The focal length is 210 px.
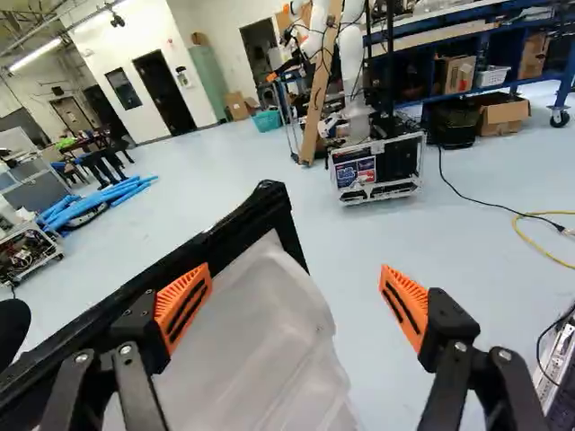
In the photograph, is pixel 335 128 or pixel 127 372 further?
pixel 335 128

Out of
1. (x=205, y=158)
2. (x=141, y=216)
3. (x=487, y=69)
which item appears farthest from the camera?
(x=205, y=158)

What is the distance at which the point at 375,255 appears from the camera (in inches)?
46.41

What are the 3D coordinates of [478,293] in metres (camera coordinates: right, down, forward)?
(0.754, 0.286, 0.881)

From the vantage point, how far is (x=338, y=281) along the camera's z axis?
43.33 inches

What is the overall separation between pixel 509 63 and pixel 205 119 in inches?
273.85

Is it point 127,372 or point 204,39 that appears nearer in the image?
point 127,372

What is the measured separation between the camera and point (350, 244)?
129.1 centimetres

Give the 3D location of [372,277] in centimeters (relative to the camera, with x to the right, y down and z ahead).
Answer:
(37.6, 26.8, 107.1)

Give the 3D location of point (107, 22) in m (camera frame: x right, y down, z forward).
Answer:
(-4.971, -5.282, 5.293)

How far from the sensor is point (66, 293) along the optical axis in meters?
1.573

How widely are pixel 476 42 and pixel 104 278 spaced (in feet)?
11.714

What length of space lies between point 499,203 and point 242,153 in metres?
3.197

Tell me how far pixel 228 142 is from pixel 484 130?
13.358 feet

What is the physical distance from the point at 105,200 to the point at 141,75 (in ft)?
17.746

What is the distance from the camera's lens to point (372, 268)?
1.120 metres

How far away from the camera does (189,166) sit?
11.729 feet

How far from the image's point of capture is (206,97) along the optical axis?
6211 mm

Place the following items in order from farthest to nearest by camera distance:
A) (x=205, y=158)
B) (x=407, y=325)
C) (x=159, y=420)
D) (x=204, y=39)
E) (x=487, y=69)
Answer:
1. (x=204, y=39)
2. (x=205, y=158)
3. (x=487, y=69)
4. (x=407, y=325)
5. (x=159, y=420)

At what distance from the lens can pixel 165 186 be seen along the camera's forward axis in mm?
3047

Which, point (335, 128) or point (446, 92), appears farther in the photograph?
point (446, 92)

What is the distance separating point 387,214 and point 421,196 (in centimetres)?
31.0

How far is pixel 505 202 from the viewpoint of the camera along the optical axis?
126.1cm
